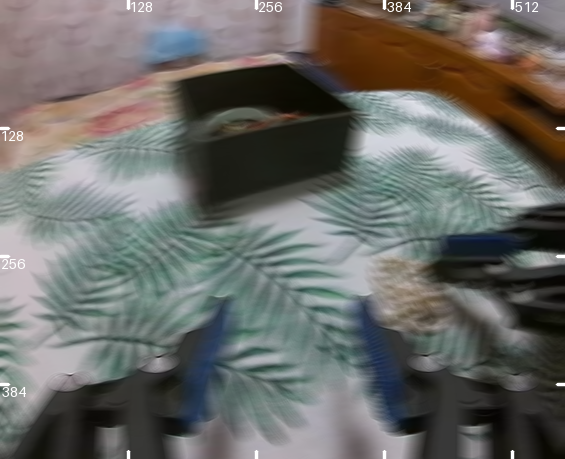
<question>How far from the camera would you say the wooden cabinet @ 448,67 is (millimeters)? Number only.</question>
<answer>1123</answer>
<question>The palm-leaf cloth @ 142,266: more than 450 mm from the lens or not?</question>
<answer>Nope</answer>
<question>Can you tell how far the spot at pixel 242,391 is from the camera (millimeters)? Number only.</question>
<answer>142</answer>
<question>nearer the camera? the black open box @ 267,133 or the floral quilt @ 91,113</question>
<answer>black open box</answer>
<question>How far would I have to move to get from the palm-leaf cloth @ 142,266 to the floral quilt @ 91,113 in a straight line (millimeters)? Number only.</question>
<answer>1134</answer>
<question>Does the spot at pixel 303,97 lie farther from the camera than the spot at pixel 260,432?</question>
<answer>Yep</answer>
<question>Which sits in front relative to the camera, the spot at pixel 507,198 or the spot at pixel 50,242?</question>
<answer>spot at pixel 50,242</answer>
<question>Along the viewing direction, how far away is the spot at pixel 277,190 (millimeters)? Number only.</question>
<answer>244</answer>
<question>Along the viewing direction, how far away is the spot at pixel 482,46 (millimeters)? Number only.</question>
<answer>973</answer>
